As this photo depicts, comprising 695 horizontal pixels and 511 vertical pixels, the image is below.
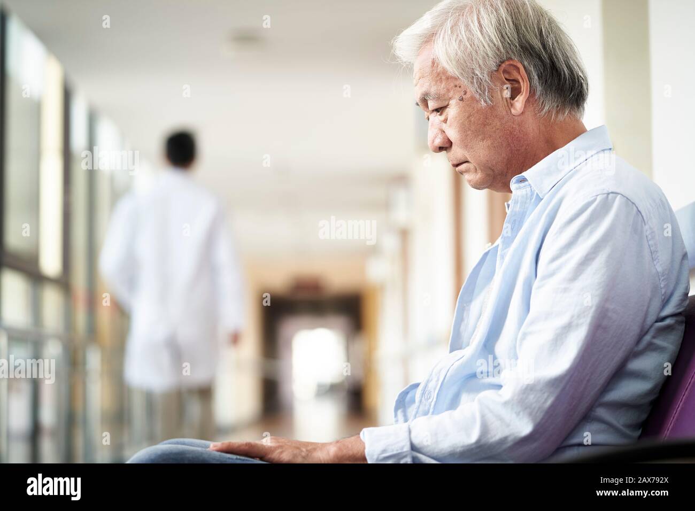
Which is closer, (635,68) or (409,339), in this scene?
(635,68)

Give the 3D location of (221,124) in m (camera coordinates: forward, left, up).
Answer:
(5.97, 1.02, 1.06)

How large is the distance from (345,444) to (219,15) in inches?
120

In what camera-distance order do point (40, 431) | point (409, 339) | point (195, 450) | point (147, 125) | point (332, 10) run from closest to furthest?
point (195, 450)
point (332, 10)
point (40, 431)
point (147, 125)
point (409, 339)

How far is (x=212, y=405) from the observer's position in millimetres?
3463

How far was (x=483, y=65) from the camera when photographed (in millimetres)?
1033

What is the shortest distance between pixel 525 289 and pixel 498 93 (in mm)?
302

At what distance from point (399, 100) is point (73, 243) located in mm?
2474

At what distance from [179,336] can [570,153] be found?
2.54 m

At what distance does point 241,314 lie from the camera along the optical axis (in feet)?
10.8

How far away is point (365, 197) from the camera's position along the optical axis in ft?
28.6

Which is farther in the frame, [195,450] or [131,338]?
[131,338]

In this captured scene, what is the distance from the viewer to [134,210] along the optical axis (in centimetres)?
340

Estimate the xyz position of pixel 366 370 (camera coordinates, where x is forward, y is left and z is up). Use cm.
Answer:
(1549, -40, -241)

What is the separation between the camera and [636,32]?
1.23 m

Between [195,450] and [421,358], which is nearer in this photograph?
[195,450]

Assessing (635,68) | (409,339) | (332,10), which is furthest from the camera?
(409,339)

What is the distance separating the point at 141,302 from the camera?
3342 millimetres

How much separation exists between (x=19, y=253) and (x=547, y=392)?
361cm

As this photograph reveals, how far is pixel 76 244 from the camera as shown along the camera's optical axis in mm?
5262

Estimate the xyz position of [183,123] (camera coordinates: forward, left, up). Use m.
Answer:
(5.89, 1.31, 1.05)

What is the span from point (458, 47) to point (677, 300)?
17.8 inches

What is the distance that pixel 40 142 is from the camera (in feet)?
14.0
